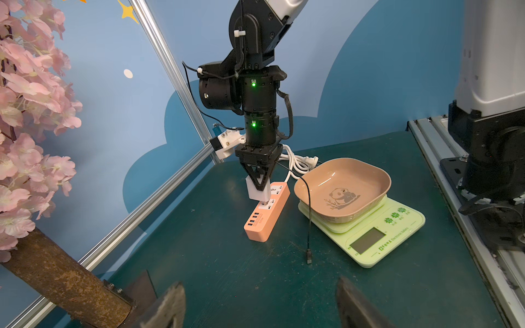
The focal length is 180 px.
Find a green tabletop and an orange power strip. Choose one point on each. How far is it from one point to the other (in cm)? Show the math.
Green tabletop: at (227, 269), depth ~ 35.5 cm
Orange power strip: at (255, 230), depth ~ 36.7 cm
Difference across the image ~ 8.7 cm
Depth difference = 36.7 - 35.5 = 1.2 cm
Straight-line distance = sqrt(difference across the image**2 + depth difference**2) = sqrt(8.7**2 + 1.2**2) = 8.8 cm
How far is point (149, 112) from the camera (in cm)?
59.9
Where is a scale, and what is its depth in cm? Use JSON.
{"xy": [392, 227], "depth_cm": 28.7}
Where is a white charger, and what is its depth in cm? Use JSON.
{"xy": [257, 194], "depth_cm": 39.9}
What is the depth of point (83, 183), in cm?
44.6
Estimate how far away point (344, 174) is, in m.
0.380
